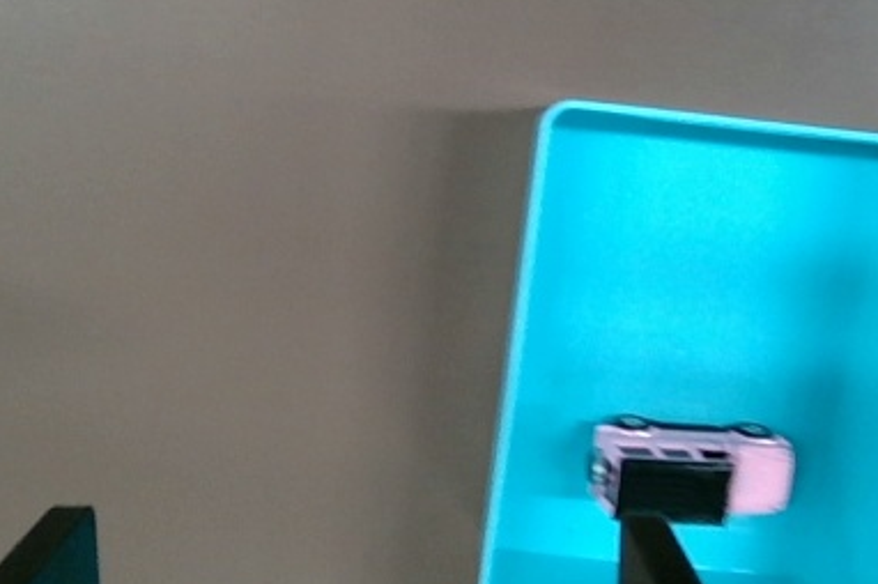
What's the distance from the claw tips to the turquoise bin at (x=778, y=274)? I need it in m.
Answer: approximately 0.439m
